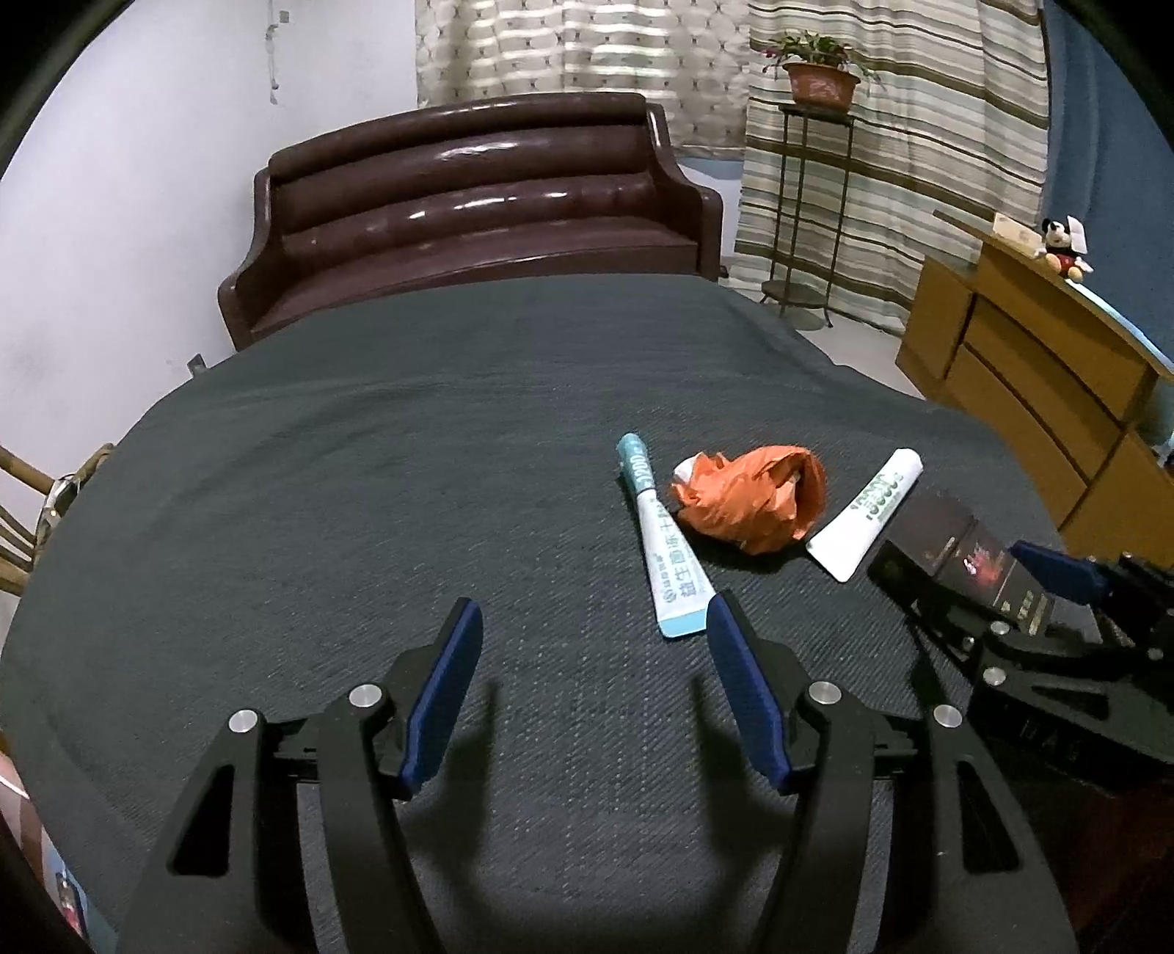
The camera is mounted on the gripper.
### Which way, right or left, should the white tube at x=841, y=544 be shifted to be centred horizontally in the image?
Left

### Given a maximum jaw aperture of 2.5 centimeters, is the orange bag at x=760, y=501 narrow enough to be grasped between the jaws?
Nope

